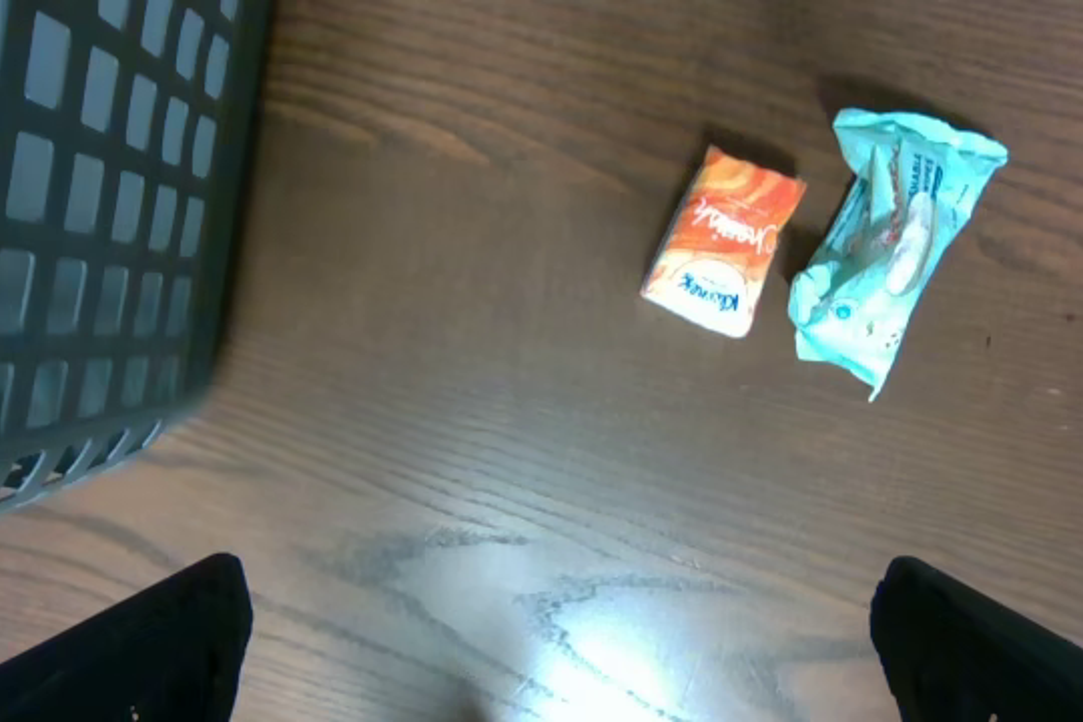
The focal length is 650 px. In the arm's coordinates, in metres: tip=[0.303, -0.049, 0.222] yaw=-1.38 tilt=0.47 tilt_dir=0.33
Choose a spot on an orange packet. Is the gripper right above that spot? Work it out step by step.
Orange packet: pixel (706, 277)
Spot straight below the gripper: (589, 433)
Offset right in the image ≈ 0.053 m
Offset up in the image ≈ 0.073 m
Image right, in the arm's axes = (cos(yaw), sin(yaw)) = (cos(-1.38), sin(-1.38)) = (0.190, -0.982)
Image up, in the arm's axes = (-sin(yaw), cos(yaw)) = (0.982, 0.190)
Move = offset right · image right + offset up · image up = 0.053 · (0.190, -0.982) + 0.073 · (0.982, 0.190) = (0.082, -0.038) m
Target = tip + move = (0.303, -0.049) + (0.082, -0.038) = (0.385, -0.087) m
Length of the move = √(0.082² + (-0.038)²) = 0.090 m
Lined up (within 0.02 m)? 0.090 ≥ 0.02, so no
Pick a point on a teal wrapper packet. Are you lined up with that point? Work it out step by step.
Teal wrapper packet: pixel (921, 163)
Spot straight below the gripper: (589, 433)
Offset right in the image ≈ 0.140 m
Offset up in the image ≈ 0.120 m
Image right, in the arm's axes = (cos(yaw), sin(yaw)) = (cos(-1.38), sin(-1.38)) = (0.190, -0.982)
Image up, in the arm's axes = (-sin(yaw), cos(yaw)) = (0.982, 0.190)
Move = offset right · image right + offset up · image up = 0.140 · (0.190, -0.982) + 0.120 · (0.982, 0.190) = (0.144, -0.115) m
Target = tip + move = (0.303, -0.049) + (0.144, -0.115) = (0.447, -0.164) m
Length of the move = √(0.144² + (-0.115)²) = 0.184 m
Lined up (within 0.02 m)? 0.184 ≥ 0.02, so no
